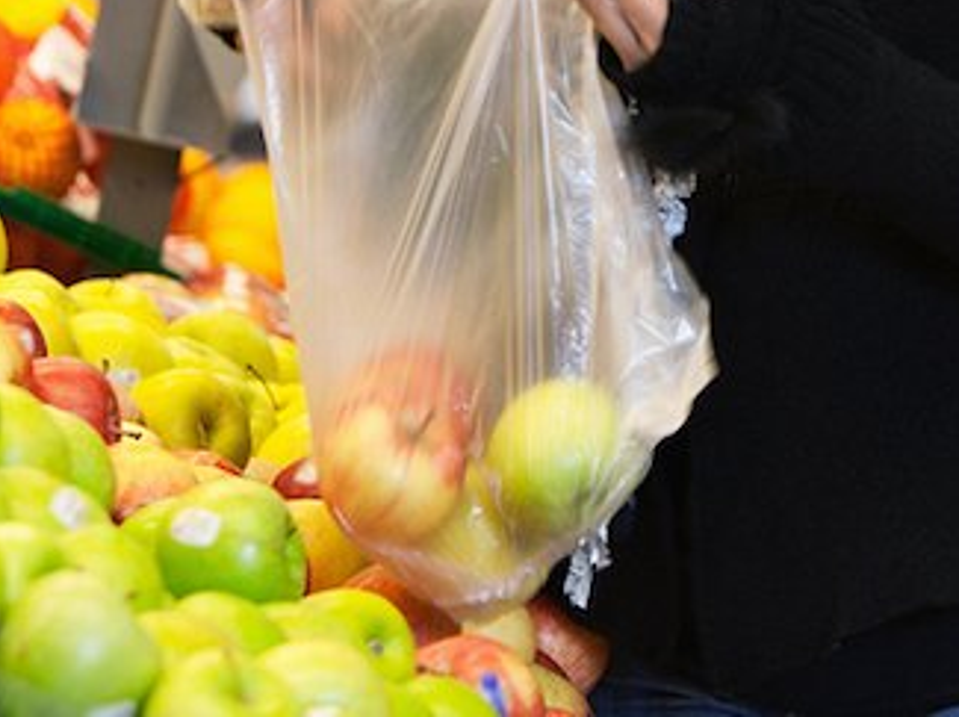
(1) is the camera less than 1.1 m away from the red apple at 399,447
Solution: no
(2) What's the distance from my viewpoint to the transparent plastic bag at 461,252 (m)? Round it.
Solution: Its depth is about 1.9 m.
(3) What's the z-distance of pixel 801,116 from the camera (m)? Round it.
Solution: That's 1.7 m.
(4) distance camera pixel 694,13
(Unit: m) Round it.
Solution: Estimated at 1.7 m.
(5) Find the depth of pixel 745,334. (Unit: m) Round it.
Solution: It's about 1.9 m away.
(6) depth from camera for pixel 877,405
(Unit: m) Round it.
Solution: Approximately 1.9 m.
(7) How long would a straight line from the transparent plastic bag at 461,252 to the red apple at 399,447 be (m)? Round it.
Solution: Somewhere around 0.1 m.
